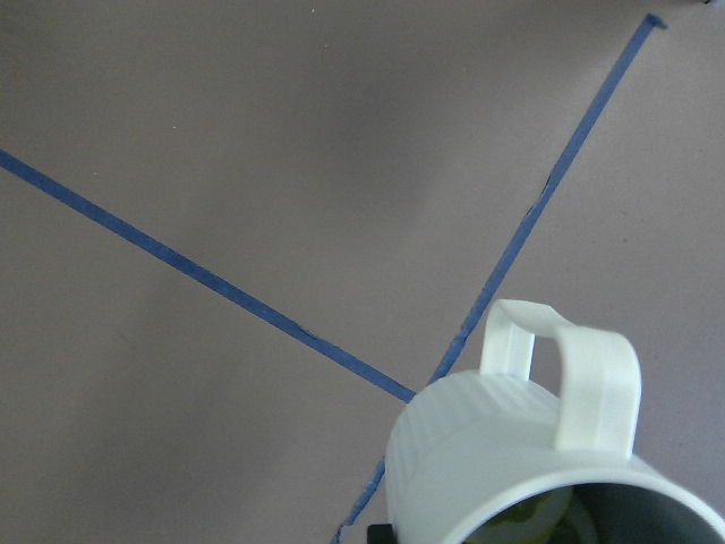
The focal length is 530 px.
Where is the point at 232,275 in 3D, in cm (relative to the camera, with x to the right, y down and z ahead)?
(-9.1, 0.1, 36.9)

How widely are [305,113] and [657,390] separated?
1.119ft

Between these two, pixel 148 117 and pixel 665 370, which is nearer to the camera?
pixel 148 117

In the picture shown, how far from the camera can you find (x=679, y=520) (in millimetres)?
134

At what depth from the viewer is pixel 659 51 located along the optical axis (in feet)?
1.309

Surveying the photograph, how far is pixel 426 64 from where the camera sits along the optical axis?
37.9 cm

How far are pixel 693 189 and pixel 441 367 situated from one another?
9.48 inches

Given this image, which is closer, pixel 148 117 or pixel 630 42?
pixel 148 117

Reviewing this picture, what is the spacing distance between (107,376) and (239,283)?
110 millimetres

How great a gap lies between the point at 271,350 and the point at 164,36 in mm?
227

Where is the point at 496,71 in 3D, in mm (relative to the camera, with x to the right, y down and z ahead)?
(98, -149, 385)

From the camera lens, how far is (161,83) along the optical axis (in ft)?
1.177

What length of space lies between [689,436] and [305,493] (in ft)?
0.996

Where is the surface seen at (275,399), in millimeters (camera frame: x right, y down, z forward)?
(-62, 89, 376)

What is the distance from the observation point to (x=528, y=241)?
0.394 meters

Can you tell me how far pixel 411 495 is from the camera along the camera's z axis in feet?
0.454

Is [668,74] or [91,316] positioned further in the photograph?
[668,74]

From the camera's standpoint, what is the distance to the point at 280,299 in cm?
37.4

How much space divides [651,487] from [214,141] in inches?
12.80

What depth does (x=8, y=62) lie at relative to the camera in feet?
1.139

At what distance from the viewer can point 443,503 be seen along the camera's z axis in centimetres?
12.2
